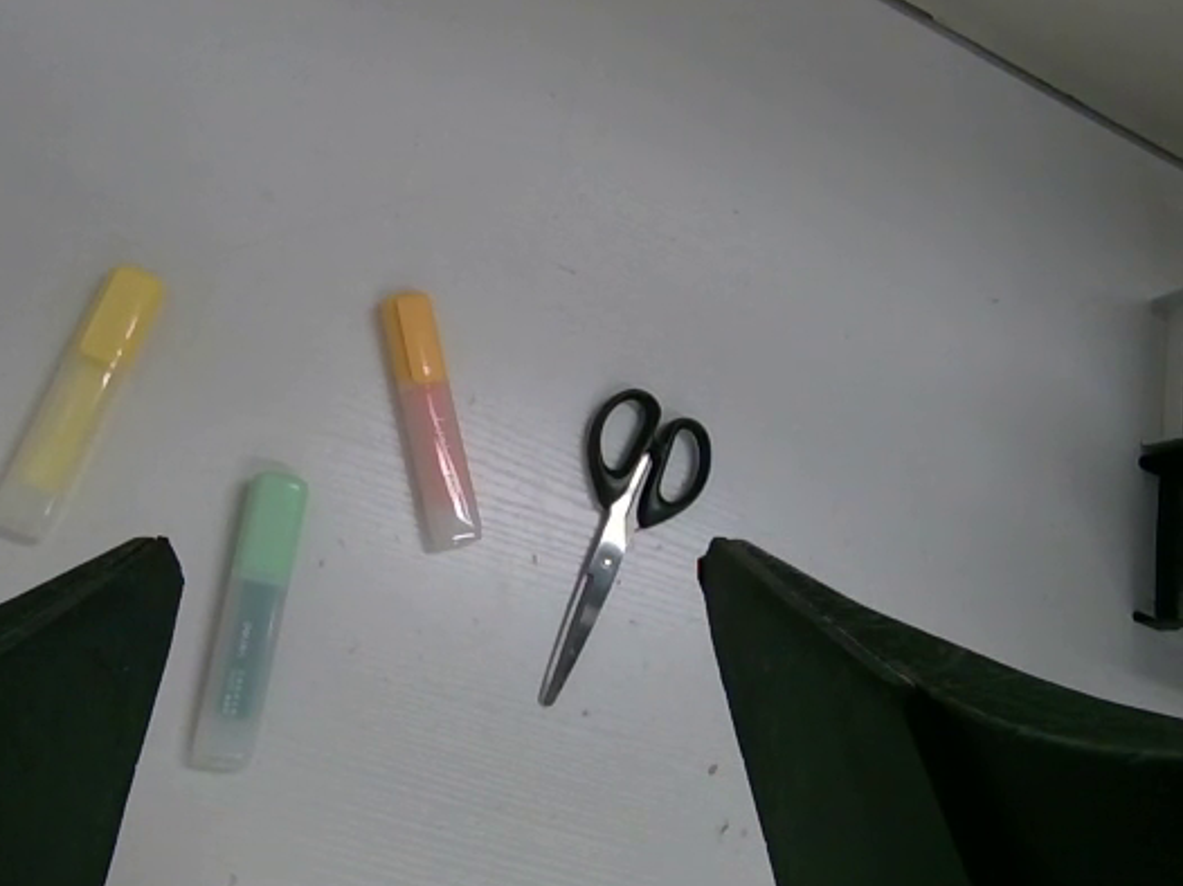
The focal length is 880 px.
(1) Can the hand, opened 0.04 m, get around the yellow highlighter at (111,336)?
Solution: Yes.
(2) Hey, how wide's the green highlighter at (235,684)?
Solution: 0.022 m.
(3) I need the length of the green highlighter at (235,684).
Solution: 0.119 m.
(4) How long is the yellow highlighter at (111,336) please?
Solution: 0.119 m.
